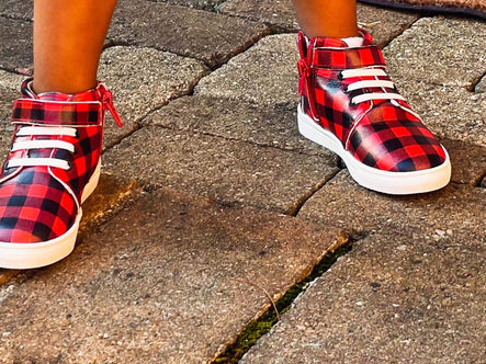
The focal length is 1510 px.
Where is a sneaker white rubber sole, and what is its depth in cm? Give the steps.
Location: (373, 173)
Edges: (300, 132), (441, 188)
Size in the image = sqrt((441 - 300)^2 + (188 - 132)^2) = 152 px
True size: about 11.8 cm
Depth = focal length * true size / size in the image = 1510 * 11.8 / 152 = 117.2 cm
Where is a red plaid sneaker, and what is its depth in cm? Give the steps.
Location: (43, 179)
Edges: (3, 266), (100, 84)
Size in the image = sqrt((100 - 3)^2 + (266 - 84)^2) = 206 px
True size: about 15.4 cm
Depth = focal length * true size / size in the image = 1510 * 15.4 / 206 = 112.9 cm
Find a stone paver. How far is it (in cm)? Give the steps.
Location: (221, 168)
Edges: (106, 152), (324, 181)
Size in the image = sqrt((324 - 106)^2 + (181 - 152)^2) = 220 px
True size: about 17.7 cm
Depth = focal length * true size / size in the image = 1510 * 17.7 / 220 = 121.5 cm
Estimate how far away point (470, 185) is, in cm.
118.5
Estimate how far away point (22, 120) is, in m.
1.149
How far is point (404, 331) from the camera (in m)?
1.019
